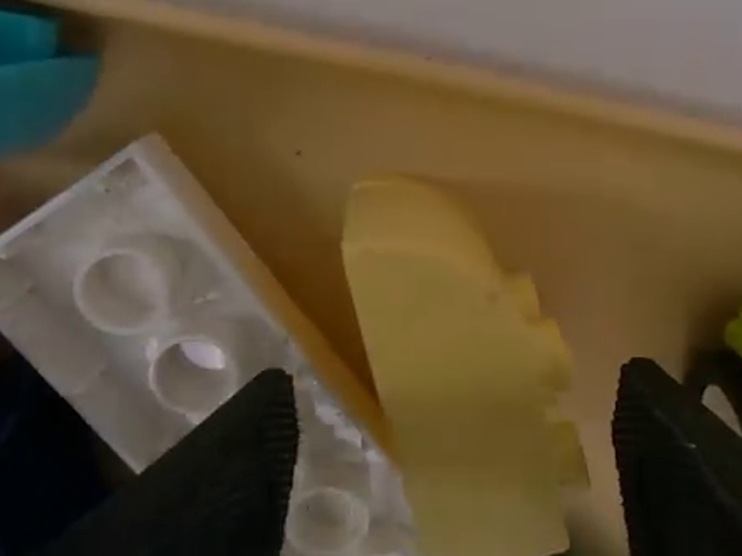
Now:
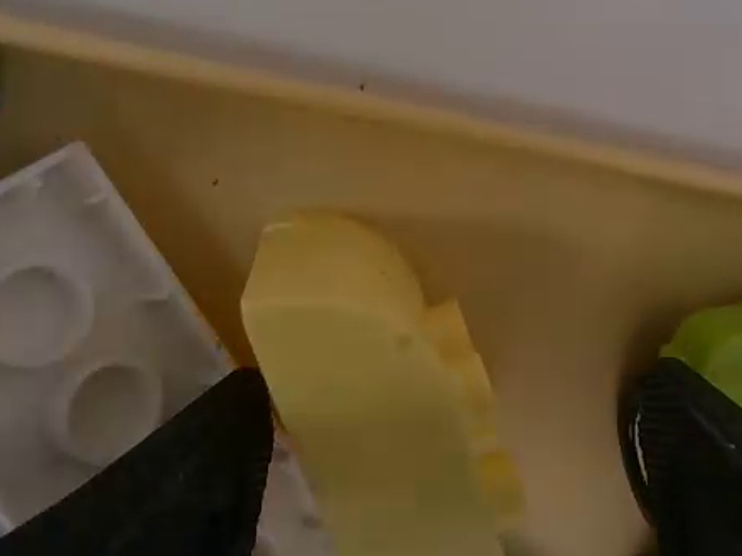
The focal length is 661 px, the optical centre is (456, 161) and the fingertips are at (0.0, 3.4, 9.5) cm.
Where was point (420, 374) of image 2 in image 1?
[505, 331]
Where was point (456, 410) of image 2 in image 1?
[534, 374]
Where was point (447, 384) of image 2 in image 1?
[529, 345]
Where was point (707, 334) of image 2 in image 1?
out of view
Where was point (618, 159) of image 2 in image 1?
[686, 127]
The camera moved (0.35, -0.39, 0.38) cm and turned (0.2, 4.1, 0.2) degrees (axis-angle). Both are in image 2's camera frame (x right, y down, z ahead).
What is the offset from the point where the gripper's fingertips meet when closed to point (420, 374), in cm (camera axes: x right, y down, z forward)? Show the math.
In image 1: (505, 331)
Lens distortion: small
Without the rotation = (505, 331) rotated by (-0.2, -4.1, -0.2) degrees = (458, 333)
Parallax in y = 333 - 374 = -41 px
Pixels from centre = 333 - 161 = 172 px
Depth = (focal length · move down - pixels from centre · move ahead) / parallax = (661 · (-0.39) - 172 · 0.38) / (-41) = (-257.79 - 65.36) / (-41) = -323.15 / (-41) = 7.9 cm
Right of the camera = (x - centre x) · depth / focal length = (420 - 456) · 7.9 / 661 = -0.4 cm
Down from the camera = (y - centre y) · depth / focal length = (374 - 161) · 7.9 / 661 = 2.5 cm
Offset = (right, down, depth) - fingertips = (-0.4, 2.5, 7.9) - (0.0, 3.4, 9.5) = (-0.4, -0.9, -1.6) cm
Between the fingers? maybe
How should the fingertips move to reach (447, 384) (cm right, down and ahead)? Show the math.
In image 1: (529, 345)
Lens distortion: small
Without the rotation = (529, 345) rotated by (-0.2, -4.1, -0.2) degrees = (482, 346)
Parallax in y = 346 - 384 = -38 px
Pixels from centre = 346 - 161 = 185 px
Depth = (focal length · move down - pixels from centre · move ahead) / parallax = (661 · (-0.39) - 185 · 0.38) / (-38) = (-257.79 - 70.3) / (-38) = -328.09 / (-38) = 8.6 cm
Right of the camera = (x - centre x) · depth / focal length = (447 - 456) · 8.6 / 661 = -0.1 cm
Down from the camera = (y - centre y) · depth / focal length = (384 - 161) · 8.6 / 661 = 2.9 cm
Offset = (right, down, depth) - fingertips = (-0.1, 2.9, 8.6) - (0.0, 3.4, 9.5) = (-0.1, -0.5, -0.9) cm
Between the fingers? yes
